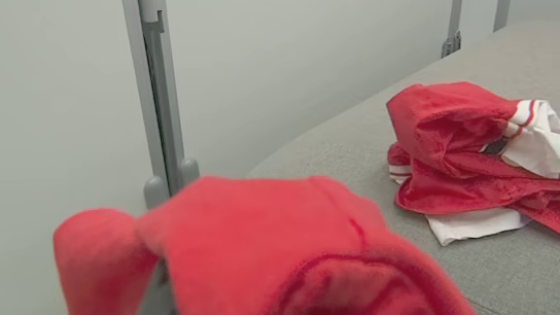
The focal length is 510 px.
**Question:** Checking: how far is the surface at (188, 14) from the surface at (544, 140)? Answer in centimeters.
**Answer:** 55.6 centimeters

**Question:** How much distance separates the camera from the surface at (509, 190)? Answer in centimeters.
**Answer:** 46.9 centimeters

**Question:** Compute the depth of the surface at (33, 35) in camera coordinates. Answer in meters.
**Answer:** 0.615 meters

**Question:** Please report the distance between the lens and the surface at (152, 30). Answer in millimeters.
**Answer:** 760 millimeters

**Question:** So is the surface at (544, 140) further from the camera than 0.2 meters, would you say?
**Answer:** Yep

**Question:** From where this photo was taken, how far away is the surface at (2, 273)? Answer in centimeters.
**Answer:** 66.3 centimeters

